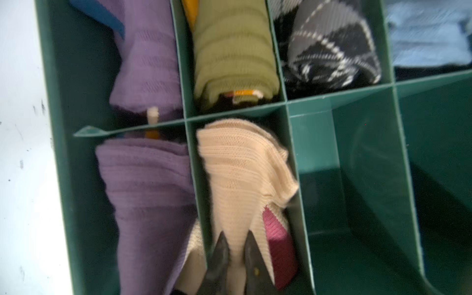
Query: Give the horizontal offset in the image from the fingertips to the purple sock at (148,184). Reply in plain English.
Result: It's 44 mm left.
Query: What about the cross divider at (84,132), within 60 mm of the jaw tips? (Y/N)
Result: N
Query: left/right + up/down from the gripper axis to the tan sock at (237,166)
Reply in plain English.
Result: To center the tan sock at (237,166) on the tool axis, the gripper moves 2 mm right and 40 mm up.
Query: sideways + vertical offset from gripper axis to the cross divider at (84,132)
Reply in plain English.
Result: It's 79 mm left and 54 mm up in the gripper's frame.
